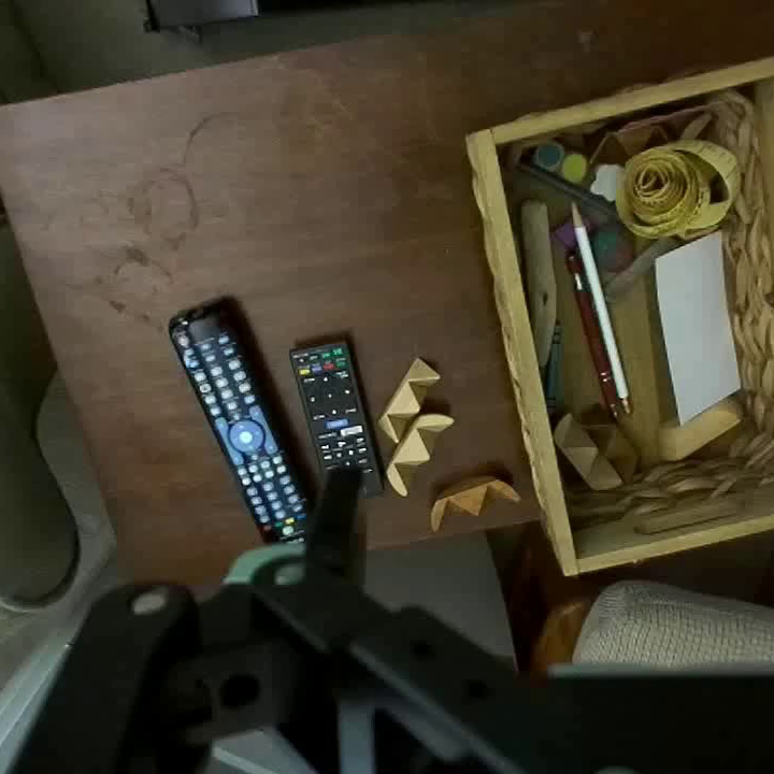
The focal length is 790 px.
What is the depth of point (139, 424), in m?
0.633
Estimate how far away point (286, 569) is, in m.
0.116
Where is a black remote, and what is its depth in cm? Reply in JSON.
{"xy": [209, 340], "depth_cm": 58.6}
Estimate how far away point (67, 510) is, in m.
0.694
